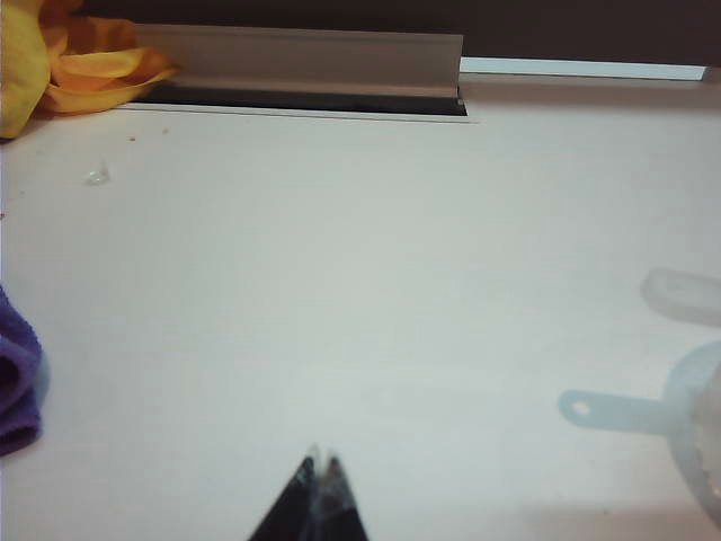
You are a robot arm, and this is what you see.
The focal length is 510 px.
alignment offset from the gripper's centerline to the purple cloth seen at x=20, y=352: Left: 14.7 cm, then down: 6.2 cm.
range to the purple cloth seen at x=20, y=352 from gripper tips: 19.7 cm.
